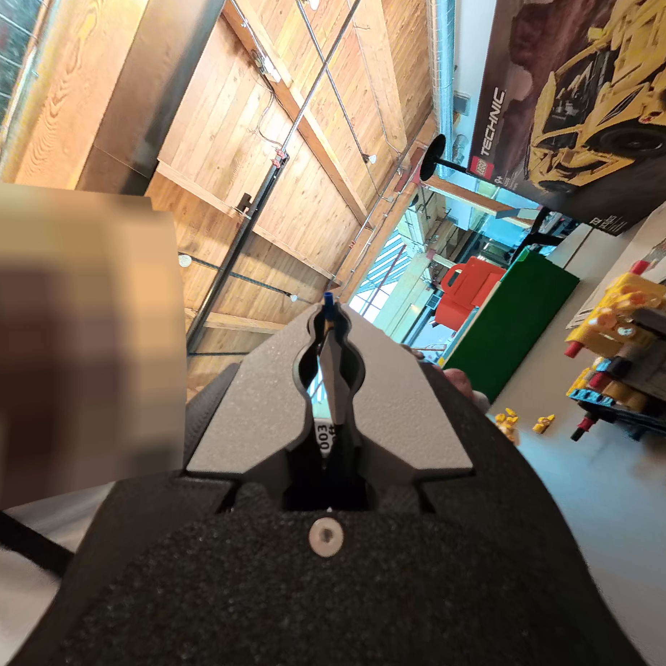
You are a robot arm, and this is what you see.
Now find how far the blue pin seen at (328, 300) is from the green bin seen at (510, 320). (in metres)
Around 0.496 m.
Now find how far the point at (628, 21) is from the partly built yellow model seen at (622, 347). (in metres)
Around 0.315 m.
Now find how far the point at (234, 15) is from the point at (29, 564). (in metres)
Around 3.180 m.
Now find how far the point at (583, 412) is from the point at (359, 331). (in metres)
Around 0.240 m.
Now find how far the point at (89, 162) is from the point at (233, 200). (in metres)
Around 1.630 m.
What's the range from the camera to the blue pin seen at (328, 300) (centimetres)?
Around 13.7 cm.
